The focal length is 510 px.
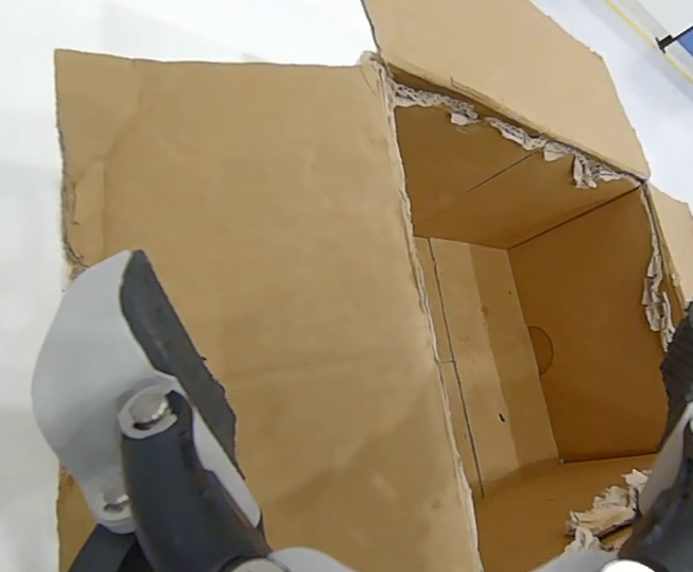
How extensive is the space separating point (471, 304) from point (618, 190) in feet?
0.533

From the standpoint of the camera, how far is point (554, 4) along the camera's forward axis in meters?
2.761

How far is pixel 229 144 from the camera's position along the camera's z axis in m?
0.191

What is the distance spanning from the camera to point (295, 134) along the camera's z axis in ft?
0.655

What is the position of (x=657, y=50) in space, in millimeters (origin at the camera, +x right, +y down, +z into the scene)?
(2617, -2018, 3829)

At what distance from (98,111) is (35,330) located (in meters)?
0.129

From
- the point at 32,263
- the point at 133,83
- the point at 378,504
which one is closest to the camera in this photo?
the point at 378,504

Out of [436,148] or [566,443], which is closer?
[436,148]

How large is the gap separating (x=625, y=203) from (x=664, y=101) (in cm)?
401.5

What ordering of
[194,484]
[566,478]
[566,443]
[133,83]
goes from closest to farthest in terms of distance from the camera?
1. [194,484]
2. [133,83]
3. [566,478]
4. [566,443]

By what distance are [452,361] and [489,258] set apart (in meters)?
0.126

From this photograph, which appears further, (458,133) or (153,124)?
(458,133)

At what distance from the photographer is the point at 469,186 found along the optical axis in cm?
35.3

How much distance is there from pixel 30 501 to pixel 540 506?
0.278m

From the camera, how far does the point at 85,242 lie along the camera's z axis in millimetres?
170

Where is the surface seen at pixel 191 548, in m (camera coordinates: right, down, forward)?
(-0.020, 0.035, 0.072)

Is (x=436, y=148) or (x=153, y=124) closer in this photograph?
(x=153, y=124)

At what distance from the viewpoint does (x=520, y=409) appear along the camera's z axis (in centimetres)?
44.1

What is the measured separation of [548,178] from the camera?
0.357 metres

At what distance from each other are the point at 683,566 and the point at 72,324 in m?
0.103

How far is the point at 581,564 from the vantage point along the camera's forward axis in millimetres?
60

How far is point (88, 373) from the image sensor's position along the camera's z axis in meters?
0.093

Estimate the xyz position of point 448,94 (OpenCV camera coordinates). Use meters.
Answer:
(0.051, -0.098, 0.253)
